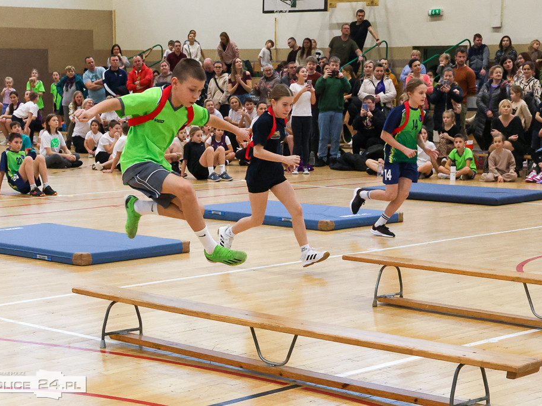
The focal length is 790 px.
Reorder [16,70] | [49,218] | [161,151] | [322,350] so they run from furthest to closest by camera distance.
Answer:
1. [16,70]
2. [49,218]
3. [161,151]
4. [322,350]

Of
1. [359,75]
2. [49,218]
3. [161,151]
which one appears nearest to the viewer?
[161,151]

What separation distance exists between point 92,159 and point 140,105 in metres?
14.0

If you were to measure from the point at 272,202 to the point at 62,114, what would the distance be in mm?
14733

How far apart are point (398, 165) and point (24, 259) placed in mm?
4013

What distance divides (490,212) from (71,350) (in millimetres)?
7532

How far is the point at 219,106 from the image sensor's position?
18.6m

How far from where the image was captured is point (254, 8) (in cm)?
2337

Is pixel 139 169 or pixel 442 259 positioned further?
pixel 442 259

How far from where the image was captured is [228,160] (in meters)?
17.2

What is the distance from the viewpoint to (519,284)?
673 centimetres

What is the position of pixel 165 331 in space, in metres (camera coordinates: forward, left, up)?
(5.28, 0.71, -0.86)

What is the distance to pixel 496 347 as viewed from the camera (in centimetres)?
493

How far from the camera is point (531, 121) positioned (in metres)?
15.2

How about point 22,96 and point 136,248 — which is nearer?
point 136,248

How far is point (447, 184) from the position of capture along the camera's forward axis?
13746 millimetres

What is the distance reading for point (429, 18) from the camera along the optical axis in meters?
19.9

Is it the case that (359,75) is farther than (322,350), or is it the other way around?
(359,75)

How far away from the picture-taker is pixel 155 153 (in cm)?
570

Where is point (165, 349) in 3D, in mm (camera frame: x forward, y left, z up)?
(4801, 643, -896)

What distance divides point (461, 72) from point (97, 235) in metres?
11.4

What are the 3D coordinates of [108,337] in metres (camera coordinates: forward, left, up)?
(5.15, 1.06, -0.88)

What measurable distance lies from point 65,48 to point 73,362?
2378cm
